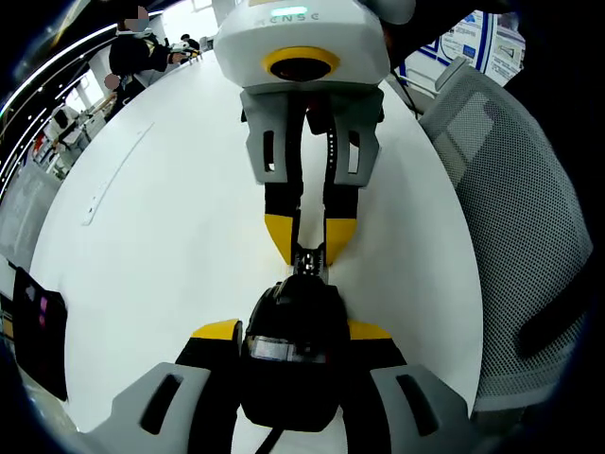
the depth at the point at (137,199) (meters)? Just the number.
0.230
From where this photo was taken, how far away is the point at (360,271) (meters)? Just the number.
0.165
What's the distance between the point at (368,180) and the point at (443,269) (meters)? Just the number.
0.127
What is the distance between the point at (360,271) and the point at (240,192), measured point to point (meters)? Just the number.
0.150
At what distance from the camera does the point at (368,180) appear (meters)? Just the number.
0.121
Where along the depth axis is the point at (240,192), counting from the camera (meters)? Just the number.
0.214
